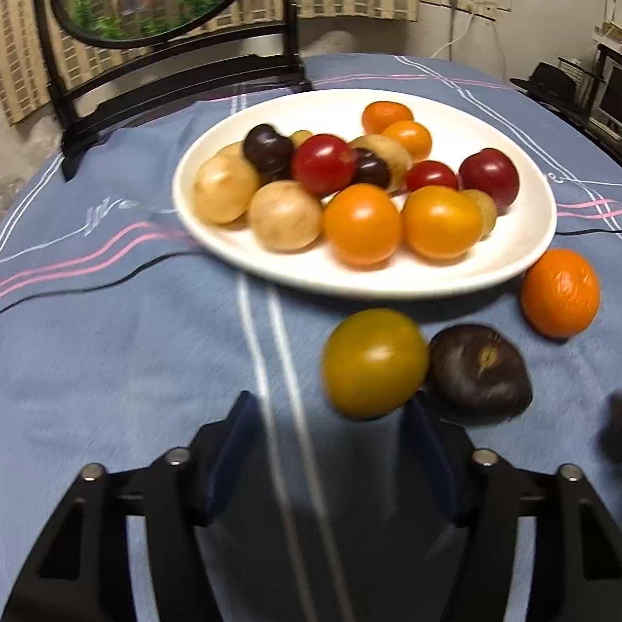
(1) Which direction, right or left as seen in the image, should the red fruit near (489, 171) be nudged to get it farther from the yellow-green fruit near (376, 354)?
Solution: Right
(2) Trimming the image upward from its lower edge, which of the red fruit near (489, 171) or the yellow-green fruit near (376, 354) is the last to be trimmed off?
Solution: The red fruit
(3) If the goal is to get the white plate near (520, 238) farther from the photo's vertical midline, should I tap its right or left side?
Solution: Left
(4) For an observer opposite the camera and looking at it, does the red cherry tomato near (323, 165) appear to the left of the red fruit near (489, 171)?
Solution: No
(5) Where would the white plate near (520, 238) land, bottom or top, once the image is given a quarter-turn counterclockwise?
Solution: Top
